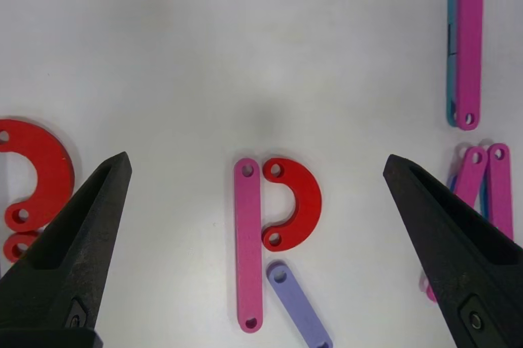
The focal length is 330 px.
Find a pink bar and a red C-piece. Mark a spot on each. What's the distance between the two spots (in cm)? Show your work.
Pink bar: at (246, 167), depth ≈ 23.7 cm
Red C-piece: at (293, 176), depth ≈ 24.2 cm
Gap across the image ≈ 3.6 cm
Depth gap = 24.2 − 23.7 = 0.5 cm
Straight-line distance = √(gap across the image² + depth gap²) = √(3.6² + 0.5²) = 3.6 cm
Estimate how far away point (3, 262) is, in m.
0.214
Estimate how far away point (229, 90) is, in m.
0.233
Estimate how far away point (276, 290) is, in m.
0.246
